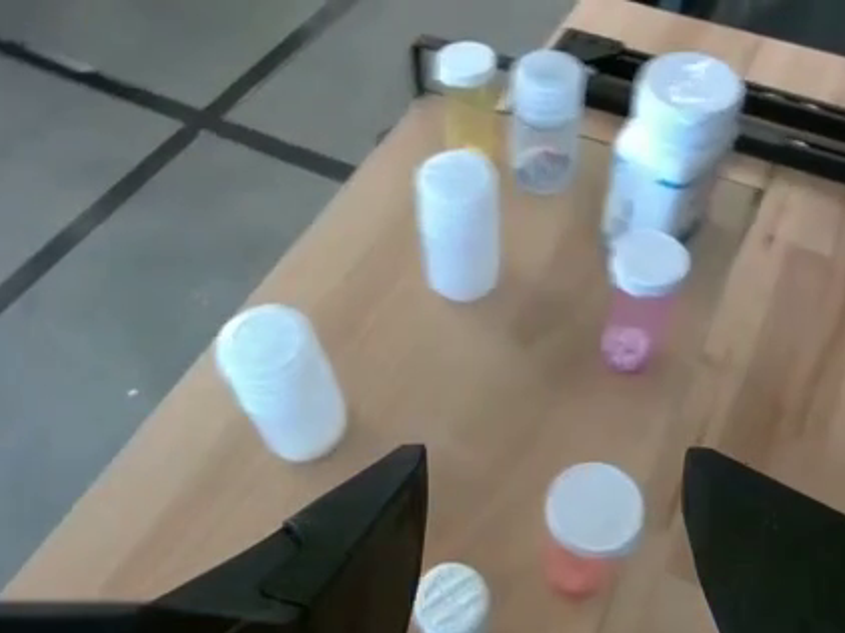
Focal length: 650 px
After rotating the frame by 180°, which direction from the white cap at x=595, y=511, right or left, would you look to find the small white-capped bottle at x=457, y=187?
1. left
2. right
2
Wedging a spacer between the white cap at x=595, y=511 and the small white-capped bottle at x=457, y=187, should it be placed just right or left of the white cap at x=595, y=511 in the image?
1. right
2. left
2
If pixel rows were numbered from the bottom of the photo upward, which of the white cap at x=595, y=511 or the pink bottle at x=649, y=263 would sit on a lower-numbered row?
1. the pink bottle
2. the white cap
2
